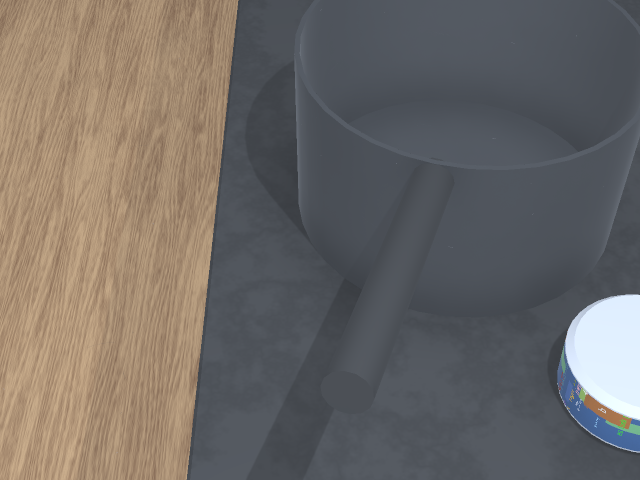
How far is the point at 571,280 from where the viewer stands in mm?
686

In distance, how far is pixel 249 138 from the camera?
2.565ft

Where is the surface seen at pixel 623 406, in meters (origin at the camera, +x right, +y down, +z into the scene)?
(0.151, 0.083, 0.592)

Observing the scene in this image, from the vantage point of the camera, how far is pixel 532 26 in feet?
2.461

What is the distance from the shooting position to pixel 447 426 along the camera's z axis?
2.043 feet

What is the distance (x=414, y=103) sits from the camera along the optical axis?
2.638 feet

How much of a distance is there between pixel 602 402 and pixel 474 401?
7.0 centimetres

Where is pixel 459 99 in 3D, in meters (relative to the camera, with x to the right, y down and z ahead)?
(0.094, -0.095, 0.806)

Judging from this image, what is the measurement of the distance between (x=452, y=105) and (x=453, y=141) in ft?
0.122

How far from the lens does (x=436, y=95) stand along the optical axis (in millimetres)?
804

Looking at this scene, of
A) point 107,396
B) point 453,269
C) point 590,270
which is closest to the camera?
point 453,269

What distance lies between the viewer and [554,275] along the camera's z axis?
669mm

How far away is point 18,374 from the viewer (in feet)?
4.966

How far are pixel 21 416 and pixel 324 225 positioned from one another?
0.896 m

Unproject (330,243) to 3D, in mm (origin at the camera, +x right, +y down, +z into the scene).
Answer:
(6, 2, 689)

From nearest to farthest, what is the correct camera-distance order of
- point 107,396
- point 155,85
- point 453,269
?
point 453,269, point 107,396, point 155,85

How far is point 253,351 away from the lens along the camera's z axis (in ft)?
2.152

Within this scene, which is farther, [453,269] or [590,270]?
[590,270]

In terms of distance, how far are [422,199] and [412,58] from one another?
0.770 ft

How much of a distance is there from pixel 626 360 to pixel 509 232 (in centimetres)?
8.9

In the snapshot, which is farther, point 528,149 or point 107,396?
point 107,396

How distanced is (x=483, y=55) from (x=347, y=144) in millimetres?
197
